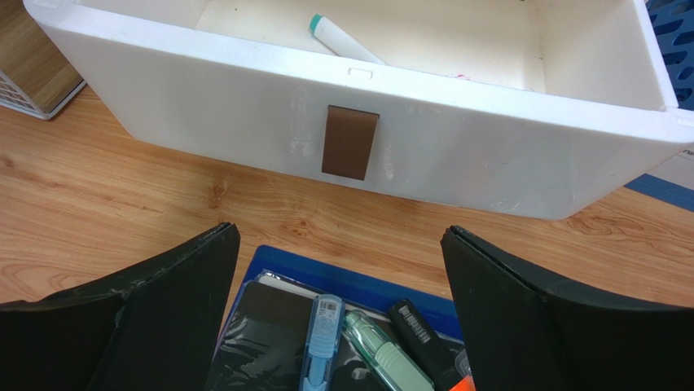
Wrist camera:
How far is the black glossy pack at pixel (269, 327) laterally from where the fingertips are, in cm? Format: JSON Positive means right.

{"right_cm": -5.9}

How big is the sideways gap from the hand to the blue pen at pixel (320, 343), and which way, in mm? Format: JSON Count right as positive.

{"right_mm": -16}

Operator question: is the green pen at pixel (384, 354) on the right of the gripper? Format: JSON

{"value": true}

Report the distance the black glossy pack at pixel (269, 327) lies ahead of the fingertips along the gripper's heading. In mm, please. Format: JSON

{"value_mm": 16}

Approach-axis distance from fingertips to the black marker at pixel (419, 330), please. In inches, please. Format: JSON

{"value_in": 0.5}

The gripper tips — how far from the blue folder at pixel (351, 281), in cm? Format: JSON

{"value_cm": 17.9}

